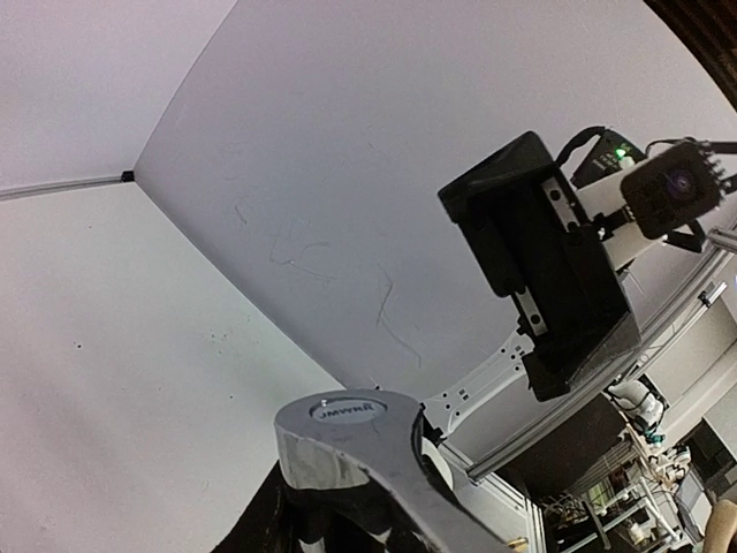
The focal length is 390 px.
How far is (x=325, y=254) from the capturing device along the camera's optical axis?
74.9cm

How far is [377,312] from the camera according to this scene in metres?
0.75

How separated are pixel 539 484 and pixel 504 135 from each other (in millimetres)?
1424

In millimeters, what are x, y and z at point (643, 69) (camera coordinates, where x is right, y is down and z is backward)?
(509, -358, -510)

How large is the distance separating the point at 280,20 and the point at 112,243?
531 mm

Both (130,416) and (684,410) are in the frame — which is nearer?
(130,416)

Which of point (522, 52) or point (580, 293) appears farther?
point (522, 52)

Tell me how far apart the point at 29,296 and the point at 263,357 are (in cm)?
40.6

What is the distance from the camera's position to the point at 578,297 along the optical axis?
0.19m

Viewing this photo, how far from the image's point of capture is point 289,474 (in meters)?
0.07

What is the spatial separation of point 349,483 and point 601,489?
3103 millimetres

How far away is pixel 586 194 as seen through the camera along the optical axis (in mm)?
230

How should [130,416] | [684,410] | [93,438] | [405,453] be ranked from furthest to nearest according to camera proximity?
[684,410] > [130,416] > [93,438] > [405,453]

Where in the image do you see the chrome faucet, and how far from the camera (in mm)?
(359, 444), 68 mm

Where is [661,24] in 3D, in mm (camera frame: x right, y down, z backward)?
(558, -451, -472)

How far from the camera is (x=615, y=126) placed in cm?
55.6

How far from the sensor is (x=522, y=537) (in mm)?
691

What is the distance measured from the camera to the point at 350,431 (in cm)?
7.2
